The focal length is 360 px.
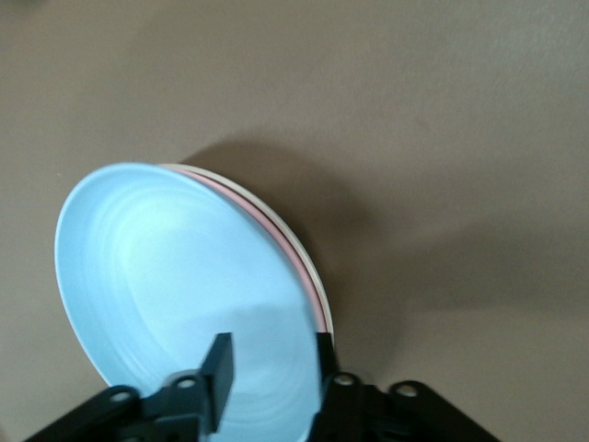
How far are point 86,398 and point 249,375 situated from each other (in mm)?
253

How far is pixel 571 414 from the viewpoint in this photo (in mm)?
177

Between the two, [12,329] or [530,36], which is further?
[12,329]

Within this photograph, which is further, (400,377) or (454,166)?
(400,377)

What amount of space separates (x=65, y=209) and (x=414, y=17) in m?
0.21

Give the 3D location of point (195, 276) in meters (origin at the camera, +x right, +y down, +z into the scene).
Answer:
(-0.065, 0.035, 0.230)

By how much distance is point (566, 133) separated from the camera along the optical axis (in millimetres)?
149

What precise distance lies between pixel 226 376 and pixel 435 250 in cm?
11.8

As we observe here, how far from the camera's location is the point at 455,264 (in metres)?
0.18

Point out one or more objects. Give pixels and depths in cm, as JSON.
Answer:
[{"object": "pale blue plate", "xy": [175, 285], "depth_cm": 23.9}, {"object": "beige plate", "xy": [296, 244], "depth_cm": 18.9}]

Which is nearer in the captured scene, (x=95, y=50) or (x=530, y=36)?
(x=530, y=36)

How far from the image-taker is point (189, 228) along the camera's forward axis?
8.64 inches

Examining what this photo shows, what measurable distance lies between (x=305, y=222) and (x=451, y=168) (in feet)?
0.27

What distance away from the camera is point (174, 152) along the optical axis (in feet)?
0.77

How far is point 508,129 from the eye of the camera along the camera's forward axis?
157 millimetres

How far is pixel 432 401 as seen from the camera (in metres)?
0.10

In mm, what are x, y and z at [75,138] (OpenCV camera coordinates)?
(-168, -64, 268)

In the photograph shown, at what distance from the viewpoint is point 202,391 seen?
112mm
